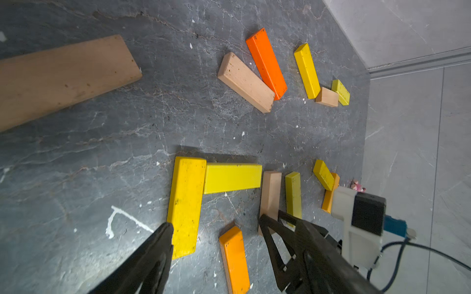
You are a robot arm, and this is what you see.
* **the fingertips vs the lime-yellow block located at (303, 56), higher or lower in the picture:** lower
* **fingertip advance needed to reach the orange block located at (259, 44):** 18 cm
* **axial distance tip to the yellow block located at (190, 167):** 7 cm
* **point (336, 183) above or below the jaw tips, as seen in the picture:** above
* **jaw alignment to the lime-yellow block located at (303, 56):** 12 cm right, then 8 cm up
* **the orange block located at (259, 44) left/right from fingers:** 3 cm right
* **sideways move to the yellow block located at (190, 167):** 4 cm left
